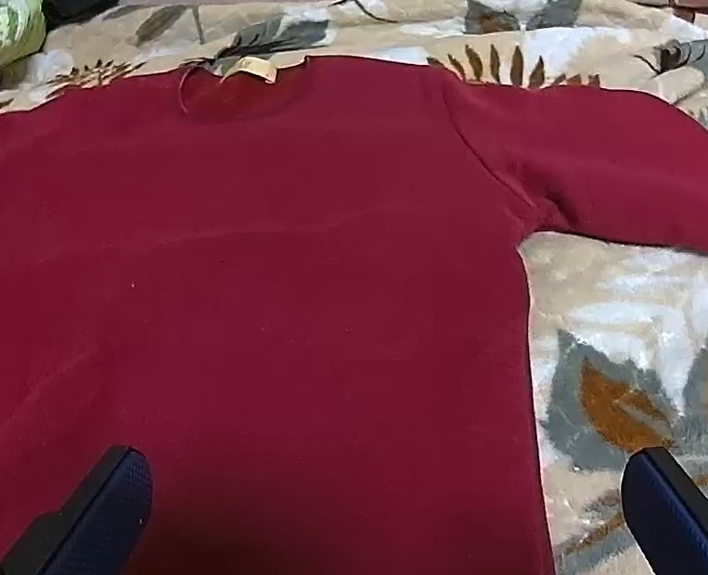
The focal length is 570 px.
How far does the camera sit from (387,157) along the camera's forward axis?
1.034ft

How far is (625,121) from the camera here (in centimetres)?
31.6

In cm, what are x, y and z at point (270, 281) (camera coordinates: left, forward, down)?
(3.7, 25.3, -0.3)

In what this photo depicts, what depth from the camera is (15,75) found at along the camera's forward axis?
531mm

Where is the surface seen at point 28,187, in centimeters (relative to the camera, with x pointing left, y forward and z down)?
(21.8, 33.5, -6.6)

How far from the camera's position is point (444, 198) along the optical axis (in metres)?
0.280

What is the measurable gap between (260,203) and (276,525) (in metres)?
0.174

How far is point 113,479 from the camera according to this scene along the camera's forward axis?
0.313ft

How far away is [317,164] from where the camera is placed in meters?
0.319

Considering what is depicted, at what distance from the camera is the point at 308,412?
8.10 inches

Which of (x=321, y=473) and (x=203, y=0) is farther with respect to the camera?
(x=203, y=0)

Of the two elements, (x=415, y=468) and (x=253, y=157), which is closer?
(x=415, y=468)

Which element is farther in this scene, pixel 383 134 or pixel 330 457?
pixel 383 134

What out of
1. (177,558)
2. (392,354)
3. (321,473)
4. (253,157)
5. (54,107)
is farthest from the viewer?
(54,107)

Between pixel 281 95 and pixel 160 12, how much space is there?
0.242m

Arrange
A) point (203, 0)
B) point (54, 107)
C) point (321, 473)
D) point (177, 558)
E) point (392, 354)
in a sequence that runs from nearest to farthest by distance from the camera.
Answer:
point (177, 558) < point (321, 473) < point (392, 354) < point (54, 107) < point (203, 0)

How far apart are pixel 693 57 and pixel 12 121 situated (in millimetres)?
577

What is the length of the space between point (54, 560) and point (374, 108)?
343 mm

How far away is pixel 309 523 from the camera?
17.5 centimetres

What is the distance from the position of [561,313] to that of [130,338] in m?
0.187

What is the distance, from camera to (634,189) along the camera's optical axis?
0.892ft

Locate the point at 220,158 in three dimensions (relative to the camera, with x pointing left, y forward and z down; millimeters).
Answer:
(82, 338, -79)

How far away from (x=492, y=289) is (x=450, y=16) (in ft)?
1.229
